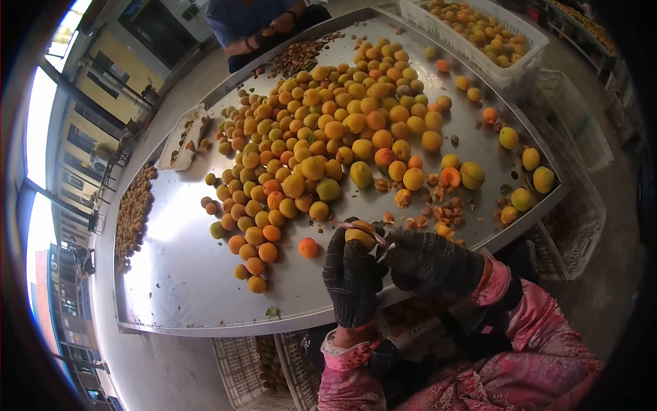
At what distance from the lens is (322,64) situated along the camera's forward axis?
64.7 centimetres

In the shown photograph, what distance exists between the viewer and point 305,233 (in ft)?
1.534

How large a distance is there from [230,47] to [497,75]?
3.396 feet

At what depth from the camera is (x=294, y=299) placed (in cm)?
40.1

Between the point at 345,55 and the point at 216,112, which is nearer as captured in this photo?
the point at 345,55

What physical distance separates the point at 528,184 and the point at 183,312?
3.289ft

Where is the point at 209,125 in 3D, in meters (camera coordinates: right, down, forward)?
(-0.543, -0.307, 0.771)

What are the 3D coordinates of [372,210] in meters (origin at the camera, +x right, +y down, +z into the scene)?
(0.084, 0.031, 0.439)

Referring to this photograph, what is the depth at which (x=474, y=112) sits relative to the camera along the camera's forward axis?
40.3 centimetres

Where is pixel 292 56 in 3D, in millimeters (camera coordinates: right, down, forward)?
(-161, -556, 696)

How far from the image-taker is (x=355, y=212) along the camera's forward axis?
17.59 inches

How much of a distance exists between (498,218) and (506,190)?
0.214 feet

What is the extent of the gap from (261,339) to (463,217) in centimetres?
90.6

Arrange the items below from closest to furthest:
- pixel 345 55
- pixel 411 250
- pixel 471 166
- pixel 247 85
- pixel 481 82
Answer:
pixel 411 250 < pixel 471 166 < pixel 481 82 < pixel 345 55 < pixel 247 85

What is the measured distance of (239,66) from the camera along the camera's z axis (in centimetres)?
76.5

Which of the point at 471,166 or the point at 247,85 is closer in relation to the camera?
the point at 471,166

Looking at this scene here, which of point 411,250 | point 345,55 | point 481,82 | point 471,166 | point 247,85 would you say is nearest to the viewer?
point 411,250

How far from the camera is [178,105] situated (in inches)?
76.15

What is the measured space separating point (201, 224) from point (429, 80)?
803mm

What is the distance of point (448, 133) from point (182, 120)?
1093mm

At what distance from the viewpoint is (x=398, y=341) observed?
0.478m

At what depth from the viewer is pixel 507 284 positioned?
183 millimetres
